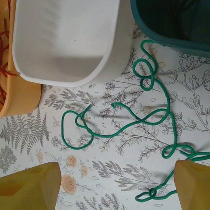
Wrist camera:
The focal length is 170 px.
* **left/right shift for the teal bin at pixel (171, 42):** 41 millimeters to the right.
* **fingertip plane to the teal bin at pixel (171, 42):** 67 millimeters.
